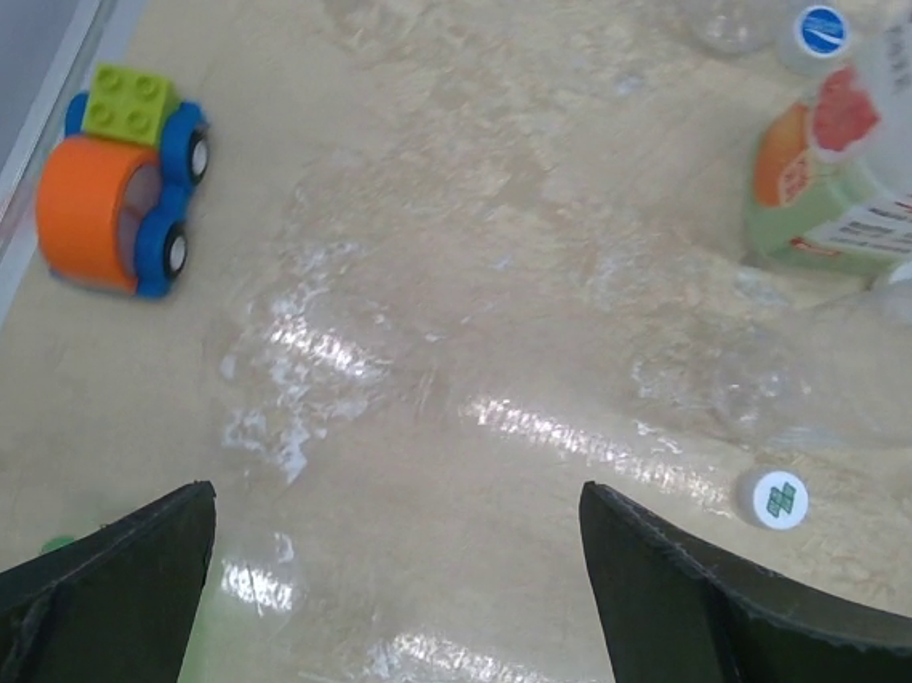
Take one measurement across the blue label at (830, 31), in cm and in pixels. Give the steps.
Physical size ≈ 2.4 cm
Edge pixels: (800, 31), (847, 31)
Apparent size = 847 - 800 = 47 px
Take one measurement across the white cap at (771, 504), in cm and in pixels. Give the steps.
Physical size ≈ 2.8 cm
Edge pixels: (769, 527), (775, 470)
Apparent size = √((775 - 769)² + (527 - 470)²) = 57 px
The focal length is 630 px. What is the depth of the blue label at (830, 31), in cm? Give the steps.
Depth = focal length × physical size / apparent size = 630 × 2.4 / 47 = 32.2 cm
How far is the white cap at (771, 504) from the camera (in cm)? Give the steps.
Depth = focal length × physical size / apparent size = 630 × 2.8 / 57 = 30.9 cm
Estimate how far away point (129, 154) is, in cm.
25.9
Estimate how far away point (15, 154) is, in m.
0.325
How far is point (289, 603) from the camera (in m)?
0.296
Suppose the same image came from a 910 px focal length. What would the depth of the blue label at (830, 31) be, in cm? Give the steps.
Depth = focal length × physical size / apparent size = 910 × 2.4 / 47 = 46.5 cm
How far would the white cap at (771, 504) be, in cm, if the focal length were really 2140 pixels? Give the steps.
Depth = focal length × physical size / apparent size = 2140 × 2.8 / 57 = 105.1 cm
